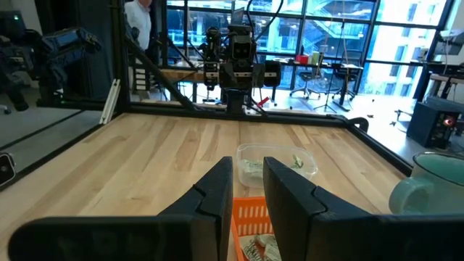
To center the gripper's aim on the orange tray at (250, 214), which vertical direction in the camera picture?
Down, in the image.
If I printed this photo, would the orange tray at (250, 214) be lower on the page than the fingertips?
Yes.
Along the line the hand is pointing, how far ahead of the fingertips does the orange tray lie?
14.7 cm or so.
